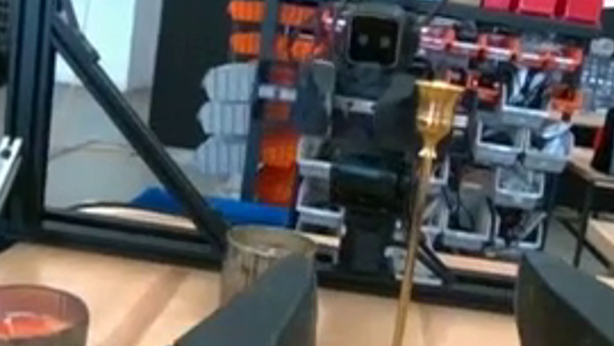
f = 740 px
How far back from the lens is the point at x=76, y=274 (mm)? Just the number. 722
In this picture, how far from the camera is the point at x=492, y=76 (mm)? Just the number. 2470
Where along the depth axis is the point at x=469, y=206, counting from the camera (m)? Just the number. 2.586
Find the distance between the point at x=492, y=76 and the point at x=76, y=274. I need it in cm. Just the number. 199.0
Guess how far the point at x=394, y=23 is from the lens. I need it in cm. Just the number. 59.6
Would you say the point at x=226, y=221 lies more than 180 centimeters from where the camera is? no
